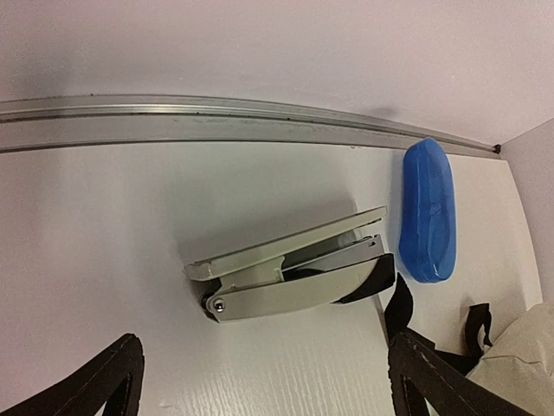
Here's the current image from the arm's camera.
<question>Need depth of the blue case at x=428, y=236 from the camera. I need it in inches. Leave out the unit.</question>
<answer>9.1</answer>
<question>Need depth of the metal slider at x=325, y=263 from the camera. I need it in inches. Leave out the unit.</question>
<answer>7.0</answer>
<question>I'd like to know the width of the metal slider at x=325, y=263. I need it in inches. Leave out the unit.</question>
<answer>1.7</answer>
